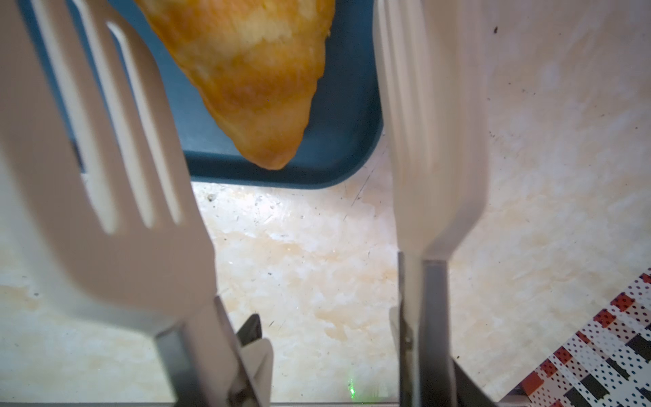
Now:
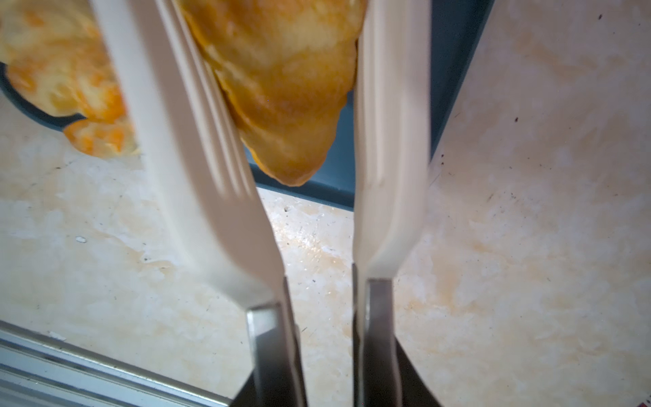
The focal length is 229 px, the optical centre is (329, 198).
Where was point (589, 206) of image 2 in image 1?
[574, 133]
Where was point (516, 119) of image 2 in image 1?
[495, 30]
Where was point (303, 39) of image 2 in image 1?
moved
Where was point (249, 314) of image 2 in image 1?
on the gripper
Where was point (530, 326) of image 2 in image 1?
[508, 268]
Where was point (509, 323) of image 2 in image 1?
[488, 270]
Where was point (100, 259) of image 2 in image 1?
out of view
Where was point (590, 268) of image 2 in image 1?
[569, 201]
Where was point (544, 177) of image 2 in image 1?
[526, 106]
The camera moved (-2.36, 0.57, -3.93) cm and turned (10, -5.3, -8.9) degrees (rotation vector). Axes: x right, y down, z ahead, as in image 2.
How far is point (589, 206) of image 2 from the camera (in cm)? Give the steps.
Match in image 1: (574, 133)
Lens distortion: small
With the camera's turn undone = (574, 133) rotated by (-10, 5.3, 8.9) degrees = (623, 213)
Parallax in x = 623 - 589 = 34 px
Pixels from centre = 623 - 329 = 294 px
Depth = (focal length · move right - pixels from centre · move ahead) / parallax = (229 · (-2.36) - 294 · (-3.93)) / 34 = (-540.44 - (-1155.42)) / 34 = 614.98 / 34 = 18.1 cm
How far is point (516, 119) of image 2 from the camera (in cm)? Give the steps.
Match in image 1: (495, 30)
Lens distortion: small, but non-square pixels can throw off triangulation
Depth by eye ≈ 16.0 cm
